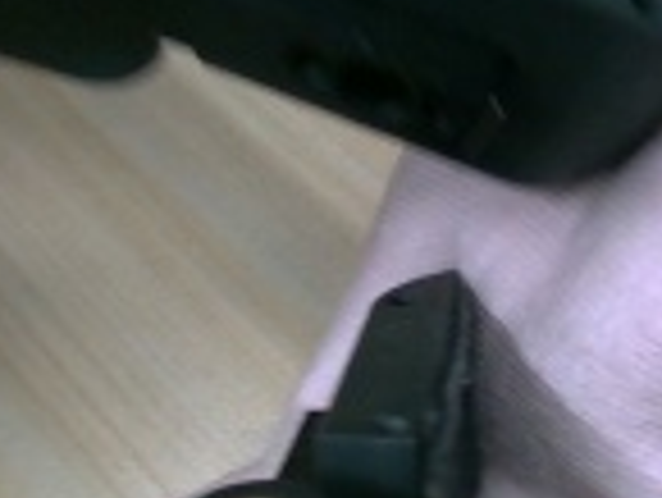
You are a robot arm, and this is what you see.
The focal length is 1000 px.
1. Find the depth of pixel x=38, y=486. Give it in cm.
14.2cm
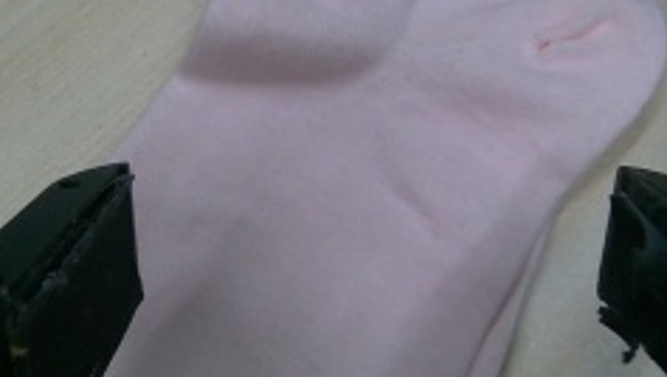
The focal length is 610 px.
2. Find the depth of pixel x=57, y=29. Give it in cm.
13.8cm
